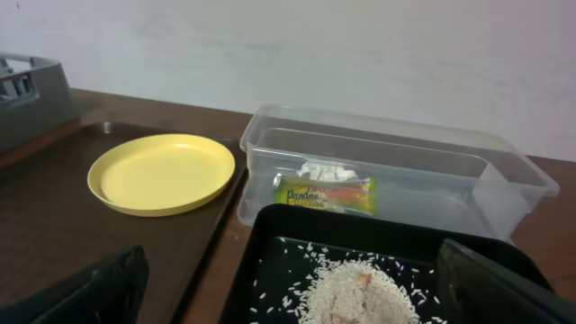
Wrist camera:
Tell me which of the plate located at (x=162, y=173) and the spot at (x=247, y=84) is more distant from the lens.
the spot at (x=247, y=84)
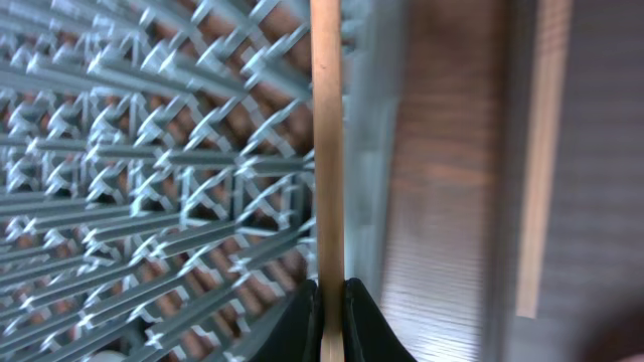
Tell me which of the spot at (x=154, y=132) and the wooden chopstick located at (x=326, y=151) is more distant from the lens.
the spot at (x=154, y=132)
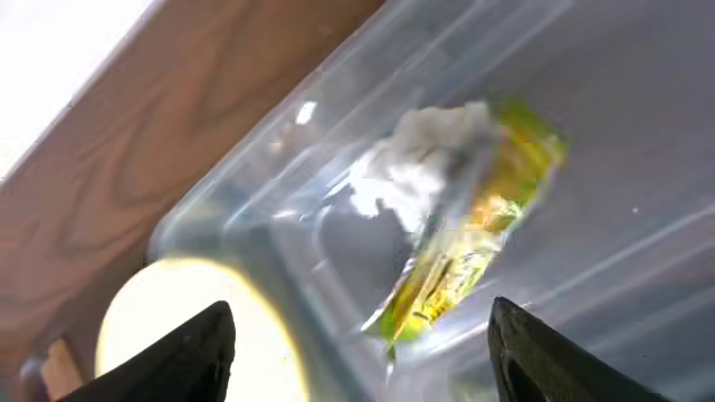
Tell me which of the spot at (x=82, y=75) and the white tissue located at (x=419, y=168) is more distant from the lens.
the spot at (x=82, y=75)
